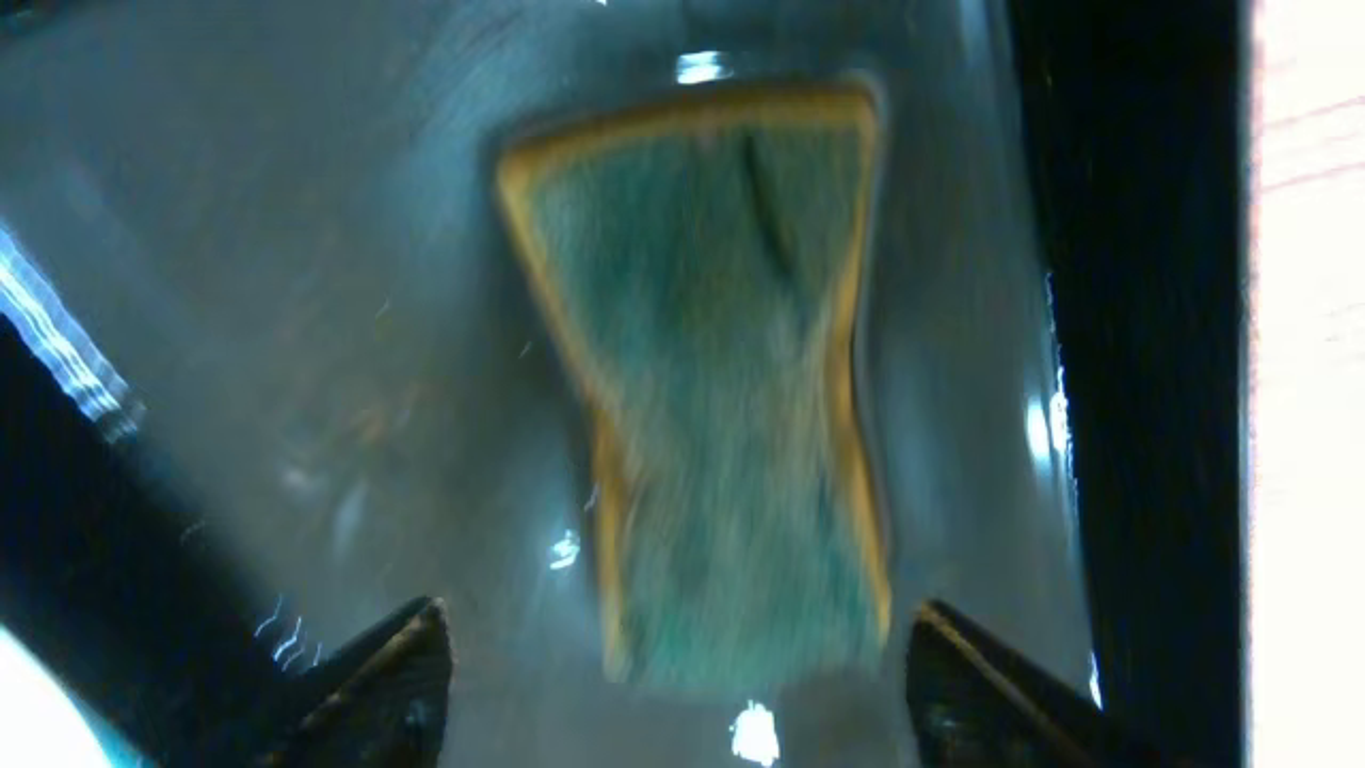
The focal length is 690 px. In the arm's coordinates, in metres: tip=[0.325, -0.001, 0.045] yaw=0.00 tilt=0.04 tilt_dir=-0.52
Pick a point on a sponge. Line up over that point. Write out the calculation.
Sponge: at (685, 205)
Going straight down, the gripper lands at: (669, 457)
Gap right in the picture ≈ 0.002 m
Gap up in the picture ≈ 0.053 m
Picture right, in the arm's axes = (cos(yaw), sin(yaw)) = (cos(0.00), sin(0.00)) = (1.000, 0.000)
Picture up, in the arm's axes = (-sin(yaw), cos(yaw)) = (0.000, 1.000)
Move = gap right · picture right + gap up · picture up = 0.002 · (1.000, 0.000) + 0.053 · (0.000, 1.000) = (0.002, 0.053) m
New position = tip + move = (0.325, -0.001) + (0.002, 0.053) = (0.327, 0.052) m
Length of the move = √(0.002² + 0.053²) = 0.053 m
Lined up before moving (within 0.02 m)? 0.053 ≥ 0.02, so no
